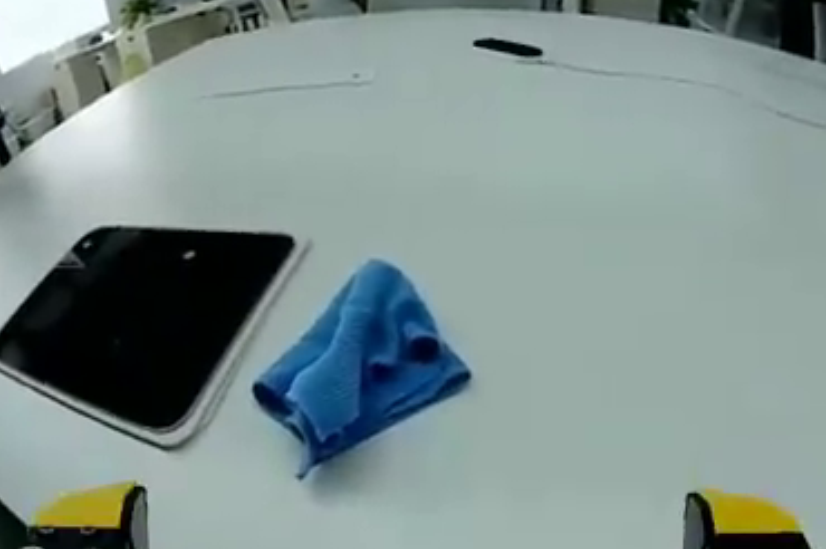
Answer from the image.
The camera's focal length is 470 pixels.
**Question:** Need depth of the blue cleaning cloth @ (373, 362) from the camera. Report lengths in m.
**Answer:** Estimated at 0.202 m.

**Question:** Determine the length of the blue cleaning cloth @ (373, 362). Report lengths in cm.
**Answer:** 8.9 cm or so.

